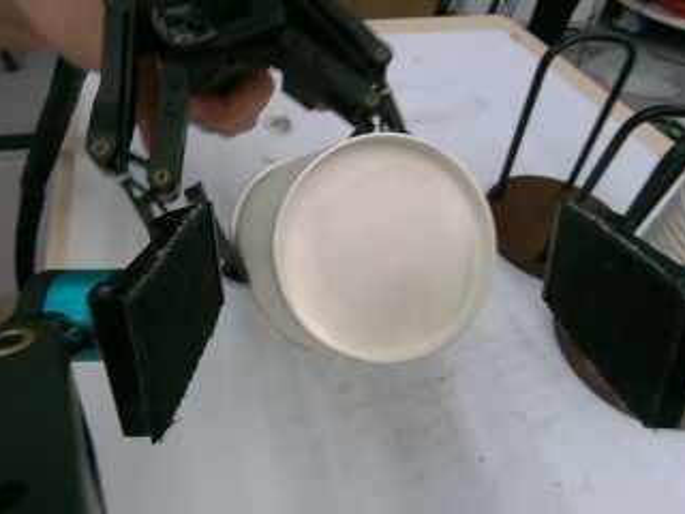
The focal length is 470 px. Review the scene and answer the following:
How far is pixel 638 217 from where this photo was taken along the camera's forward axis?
23.1 centimetres

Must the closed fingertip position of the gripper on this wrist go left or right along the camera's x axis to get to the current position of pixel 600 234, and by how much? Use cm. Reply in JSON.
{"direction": "right", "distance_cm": 3.6}

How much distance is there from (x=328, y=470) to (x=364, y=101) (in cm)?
16.9

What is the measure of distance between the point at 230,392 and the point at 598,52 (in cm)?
257.3

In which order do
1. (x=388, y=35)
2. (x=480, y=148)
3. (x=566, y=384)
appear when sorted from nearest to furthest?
(x=566, y=384)
(x=480, y=148)
(x=388, y=35)

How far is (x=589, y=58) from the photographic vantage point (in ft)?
7.051

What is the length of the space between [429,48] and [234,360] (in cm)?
45.3

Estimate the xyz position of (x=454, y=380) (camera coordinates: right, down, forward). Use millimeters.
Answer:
(63, 69, 259)

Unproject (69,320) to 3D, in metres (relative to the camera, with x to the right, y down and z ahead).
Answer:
(-0.043, 0.010, 0.073)

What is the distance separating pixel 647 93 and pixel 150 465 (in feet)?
7.752

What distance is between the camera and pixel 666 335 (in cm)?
6.9

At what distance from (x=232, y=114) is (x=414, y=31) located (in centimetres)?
46.3

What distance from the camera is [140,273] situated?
0.071 m

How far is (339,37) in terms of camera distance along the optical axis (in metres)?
0.186

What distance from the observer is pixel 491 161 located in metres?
0.405

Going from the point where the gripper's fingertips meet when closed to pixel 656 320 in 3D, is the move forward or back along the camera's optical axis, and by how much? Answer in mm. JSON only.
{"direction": "back", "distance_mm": 42}

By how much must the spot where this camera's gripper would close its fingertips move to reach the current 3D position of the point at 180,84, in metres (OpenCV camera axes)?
(-0.068, -0.069, 0.055)

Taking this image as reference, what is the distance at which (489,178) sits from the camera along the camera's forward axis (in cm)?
38.7

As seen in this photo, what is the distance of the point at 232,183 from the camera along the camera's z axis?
0.355 meters

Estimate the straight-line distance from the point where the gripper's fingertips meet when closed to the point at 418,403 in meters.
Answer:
0.157

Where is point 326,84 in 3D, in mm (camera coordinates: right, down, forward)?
(-6, -68, 185)

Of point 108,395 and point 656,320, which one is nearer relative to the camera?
point 656,320

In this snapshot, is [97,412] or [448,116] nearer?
[97,412]

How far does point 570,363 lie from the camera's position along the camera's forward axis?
269mm

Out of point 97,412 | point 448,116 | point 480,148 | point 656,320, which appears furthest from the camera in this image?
point 448,116

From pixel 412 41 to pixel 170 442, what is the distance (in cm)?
51.0
